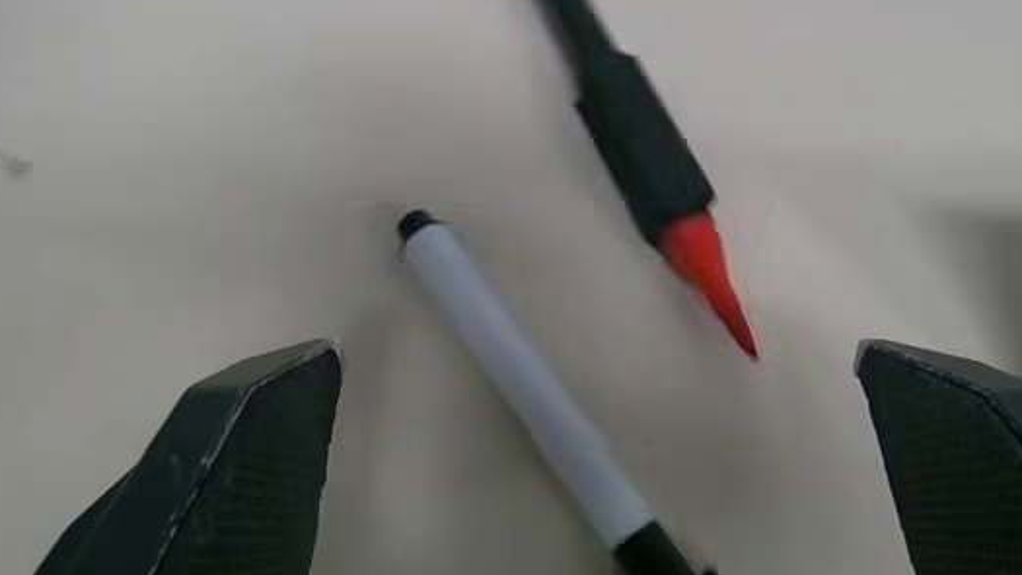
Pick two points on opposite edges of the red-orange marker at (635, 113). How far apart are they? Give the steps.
Actual size ≈ 1.6 cm
Edges: (593, 135), (661, 101)
Size in pixels = √((661 − 593)² + (135 − 101)²) = 76 px
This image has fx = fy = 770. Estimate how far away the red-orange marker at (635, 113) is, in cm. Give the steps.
Distance = focal length × actual size ÷ size in pixels = 770 × 1.6 ÷ 76 = 16.2 cm
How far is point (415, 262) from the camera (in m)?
0.14
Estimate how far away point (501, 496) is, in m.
0.12
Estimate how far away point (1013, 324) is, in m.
0.15
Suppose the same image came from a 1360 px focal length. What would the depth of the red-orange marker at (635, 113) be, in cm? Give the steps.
Distance = focal length × actual size ÷ size in pixels = 1360 × 1.6 ÷ 76 = 28.6 cm
